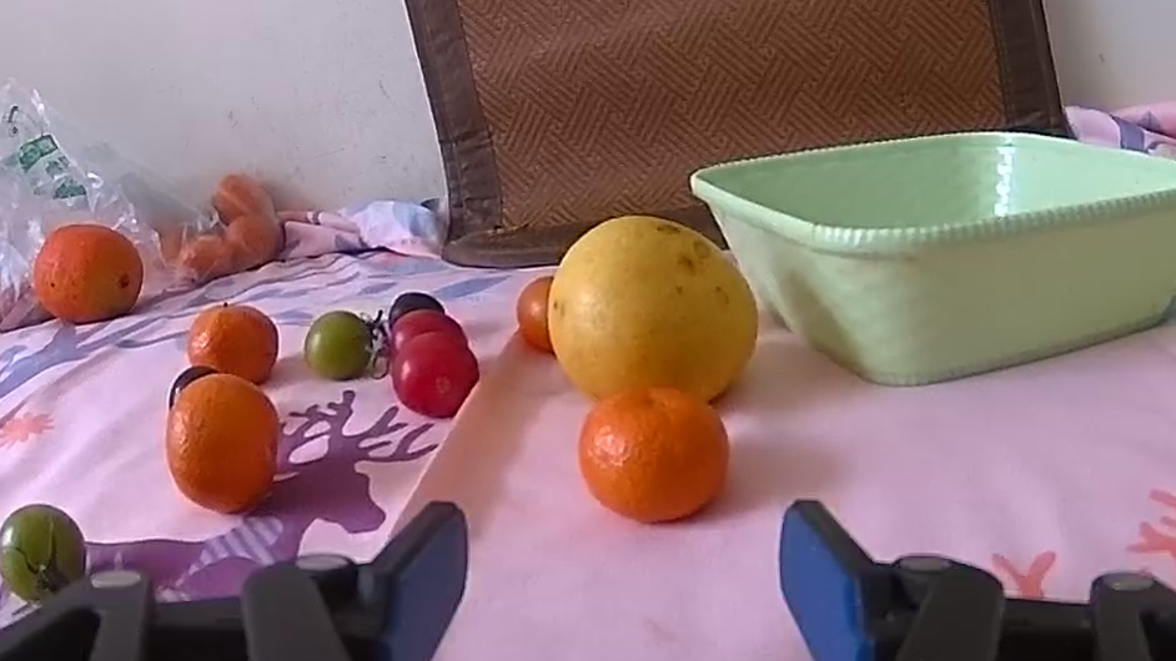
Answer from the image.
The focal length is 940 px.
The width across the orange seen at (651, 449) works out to 3.8 centimetres.
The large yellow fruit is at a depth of 26.8 centimetres.
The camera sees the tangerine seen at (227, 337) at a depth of 35.4 centimetres.
